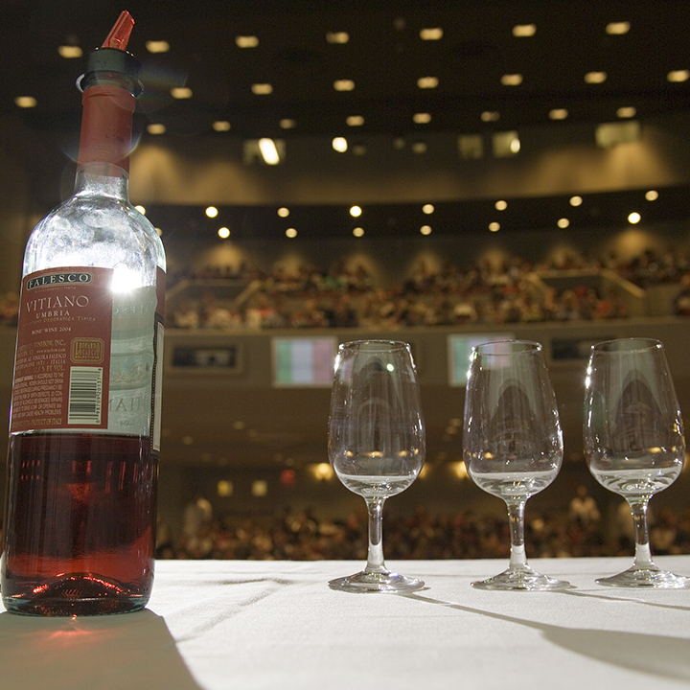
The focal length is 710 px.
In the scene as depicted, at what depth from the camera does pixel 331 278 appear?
11.6 m

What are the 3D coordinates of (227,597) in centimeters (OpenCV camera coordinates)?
(-12, 25, 71)

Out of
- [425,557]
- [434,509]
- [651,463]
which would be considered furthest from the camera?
[434,509]

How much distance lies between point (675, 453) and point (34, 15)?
9228 mm

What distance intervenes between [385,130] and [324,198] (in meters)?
1.47

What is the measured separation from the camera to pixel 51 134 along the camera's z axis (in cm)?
1098

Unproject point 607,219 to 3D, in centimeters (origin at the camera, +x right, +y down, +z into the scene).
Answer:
(450, -215, 1216)

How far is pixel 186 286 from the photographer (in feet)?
35.2

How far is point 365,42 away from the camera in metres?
8.93

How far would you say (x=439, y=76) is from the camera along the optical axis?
382 inches

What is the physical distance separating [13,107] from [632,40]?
8.55 metres

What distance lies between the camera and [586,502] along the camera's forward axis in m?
9.92

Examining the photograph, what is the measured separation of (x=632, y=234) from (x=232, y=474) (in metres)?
9.04

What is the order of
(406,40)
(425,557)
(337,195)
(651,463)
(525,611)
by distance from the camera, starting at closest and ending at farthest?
1. (525,611)
2. (651,463)
3. (425,557)
4. (406,40)
5. (337,195)

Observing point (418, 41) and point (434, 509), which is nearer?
point (418, 41)

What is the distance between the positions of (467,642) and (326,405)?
904 centimetres

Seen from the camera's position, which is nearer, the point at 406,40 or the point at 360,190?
the point at 406,40

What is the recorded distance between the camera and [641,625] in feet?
1.74

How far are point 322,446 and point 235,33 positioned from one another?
21.8ft

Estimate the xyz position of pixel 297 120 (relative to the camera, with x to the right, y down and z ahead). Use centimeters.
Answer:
(-74, -350, 1105)

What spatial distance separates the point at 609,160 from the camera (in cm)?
1125

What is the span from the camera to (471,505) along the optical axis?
1407cm

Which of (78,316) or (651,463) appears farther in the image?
(651,463)
